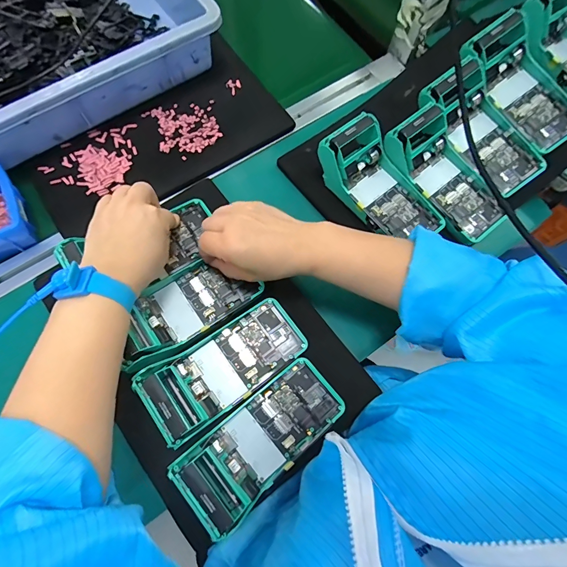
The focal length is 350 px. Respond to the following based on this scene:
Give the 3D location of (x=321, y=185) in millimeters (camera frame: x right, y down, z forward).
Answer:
(49, -127, 461)

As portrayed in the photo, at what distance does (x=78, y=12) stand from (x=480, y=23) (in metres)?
0.573

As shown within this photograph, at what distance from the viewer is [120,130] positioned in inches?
18.35

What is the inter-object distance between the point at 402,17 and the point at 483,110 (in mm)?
178

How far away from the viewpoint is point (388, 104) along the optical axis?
1.685 feet

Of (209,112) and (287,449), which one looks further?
(209,112)

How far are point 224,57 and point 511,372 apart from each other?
0.537 m

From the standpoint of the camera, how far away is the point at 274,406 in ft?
1.170

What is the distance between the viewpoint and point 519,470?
0.688 feet

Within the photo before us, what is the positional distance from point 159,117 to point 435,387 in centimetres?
46.8

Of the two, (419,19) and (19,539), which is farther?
(419,19)

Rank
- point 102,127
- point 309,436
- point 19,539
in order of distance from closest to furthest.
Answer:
point 19,539 → point 309,436 → point 102,127

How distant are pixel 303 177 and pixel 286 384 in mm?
270

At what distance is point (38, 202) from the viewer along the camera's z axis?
42.5cm

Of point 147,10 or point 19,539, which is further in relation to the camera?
point 147,10

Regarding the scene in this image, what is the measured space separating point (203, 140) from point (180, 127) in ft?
0.129

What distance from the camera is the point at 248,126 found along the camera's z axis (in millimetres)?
484

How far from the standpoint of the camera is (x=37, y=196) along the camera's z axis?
42.6cm

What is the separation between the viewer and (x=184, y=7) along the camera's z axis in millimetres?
565

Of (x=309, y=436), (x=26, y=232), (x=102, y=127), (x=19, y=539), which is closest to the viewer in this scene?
(x=19, y=539)

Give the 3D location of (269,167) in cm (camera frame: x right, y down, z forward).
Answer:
(-2.0, -15.5, 47.2)

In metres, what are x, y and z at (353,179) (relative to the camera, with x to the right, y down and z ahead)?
(0.089, -0.132, 0.457)

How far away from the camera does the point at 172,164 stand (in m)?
0.455
